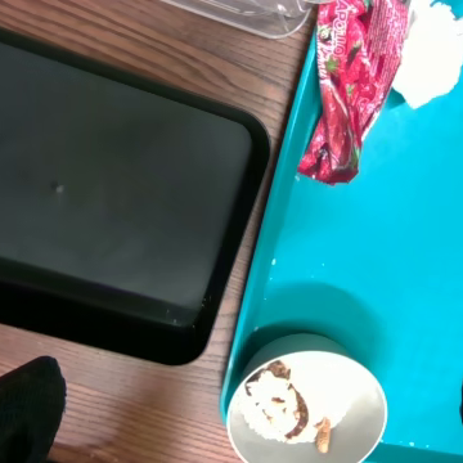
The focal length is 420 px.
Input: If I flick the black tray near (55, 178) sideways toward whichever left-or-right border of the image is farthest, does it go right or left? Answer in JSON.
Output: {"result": "right"}
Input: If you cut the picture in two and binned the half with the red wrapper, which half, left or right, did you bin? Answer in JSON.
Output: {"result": "right"}
